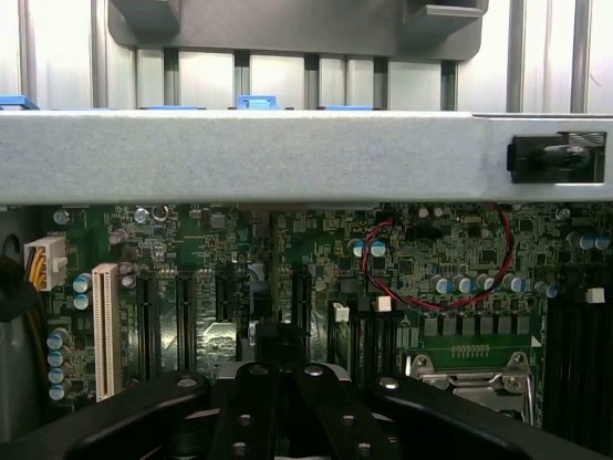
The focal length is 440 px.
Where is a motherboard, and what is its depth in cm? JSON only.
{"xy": [188, 276], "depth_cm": 23.2}
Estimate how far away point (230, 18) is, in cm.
24.1
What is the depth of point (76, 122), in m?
0.077
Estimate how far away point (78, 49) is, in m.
0.243
